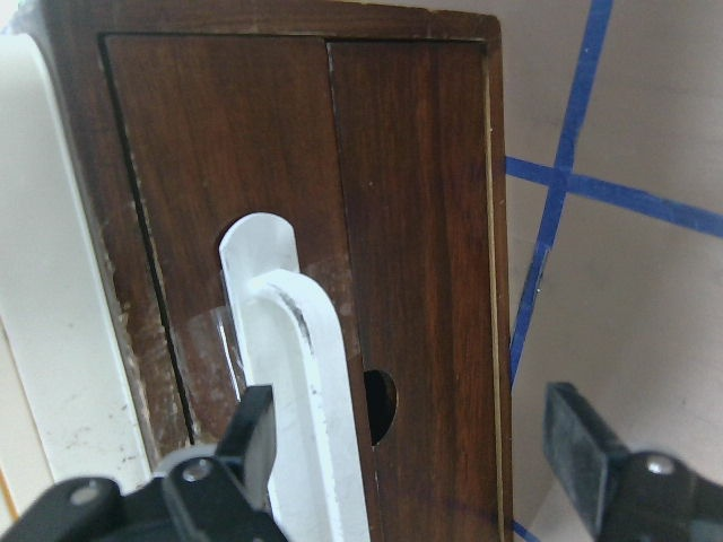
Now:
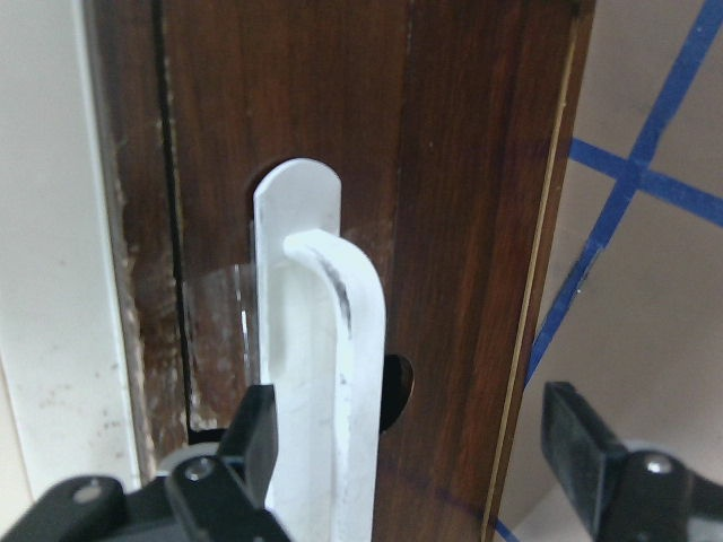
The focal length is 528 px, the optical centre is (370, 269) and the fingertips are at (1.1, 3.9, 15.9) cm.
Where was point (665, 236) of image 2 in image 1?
[599, 229]
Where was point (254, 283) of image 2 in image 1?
[232, 322]
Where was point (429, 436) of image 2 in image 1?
[424, 443]
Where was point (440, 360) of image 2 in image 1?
[419, 371]
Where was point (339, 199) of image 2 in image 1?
[294, 241]
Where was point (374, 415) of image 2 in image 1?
[348, 419]
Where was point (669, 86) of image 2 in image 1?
[573, 100]
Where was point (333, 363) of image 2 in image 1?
[305, 377]
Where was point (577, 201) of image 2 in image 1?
[519, 210]
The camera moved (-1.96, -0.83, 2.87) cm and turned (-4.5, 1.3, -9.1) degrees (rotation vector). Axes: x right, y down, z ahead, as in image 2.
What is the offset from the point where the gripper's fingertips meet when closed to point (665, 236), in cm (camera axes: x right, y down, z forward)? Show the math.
Match in image 1: (599, 229)
Lens distortion: small
Without the rotation = (599, 229) rotated by (4.5, -1.3, 9.1) degrees = (593, 224)
Shift in x = 593 - 665 = -72 px
Pixels from centre = 593 - 370 = 223 px
Depth = (focal length * move right - pixels from centre * move ahead) / shift = (528 * (-1.96) - 223 * 2.87) / (-72) = (-1034.88 - 640.01) / (-72) = -1674.89 / (-72) = 23.3 cm
Right of the camera = (x - centre x) * depth / focal length = (665 - 370) * 23.3 / 528 = 13.0 cm
Down from the camera = (y - centre y) * depth / focal length = (236 - 269) * 23.3 / 528 = -1.5 cm
From the fingertips = (right, down, depth) - fingertips = (13.0, -1.5, 23.3) - (1.1, 3.9, 15.9) = (11.9, -5.4, 7.4) cm
Between the fingers? no
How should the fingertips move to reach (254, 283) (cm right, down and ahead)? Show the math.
Match in image 1: (232, 322)
Lens distortion: small
Without the rotation = (232, 322) rotated by (4.5, -1.3, 9.1) degrees = (216, 257)
Shift in x = 216 - 254 = -38 px
Pixels from centre = 216 - 370 = -154 px
Depth = (focal length * move right - pixels from centre * move ahead) / shift = (528 * (-1.96) - (-154) * 2.87) / (-38) = (-1034.88 - (-441.98)) / (-38) = -592.9 / (-38) = 15.6 cm
Right of the camera = (x - centre x) * depth / focal length = (254 - 370) * 15.6 / 528 = -3.4 cm
Down from the camera = (y - centre y) * depth / focal length = (283 - 269) * 15.6 / 528 = 0.4 cm
From the fingertips = (right, down, depth) - fingertips = (-3.4, 0.4, 15.6) - (1.1, 3.9, 15.9) = (-4.5, -3.5, -0.3) cm
Between the fingers? no
